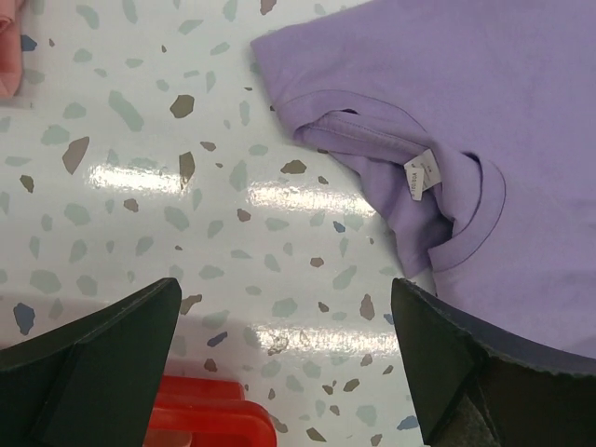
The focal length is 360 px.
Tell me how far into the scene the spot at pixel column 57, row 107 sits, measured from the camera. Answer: 24.6 centimetres, roughly.
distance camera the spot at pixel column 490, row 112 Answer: Close to 30.2 centimetres.
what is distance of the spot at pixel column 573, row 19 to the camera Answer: Somewhere near 31.3 centimetres.
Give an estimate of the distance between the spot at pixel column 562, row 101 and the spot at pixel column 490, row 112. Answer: Approximately 7.2 centimetres.
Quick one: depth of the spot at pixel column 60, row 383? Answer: Roughly 7.4 centimetres from the viewpoint.
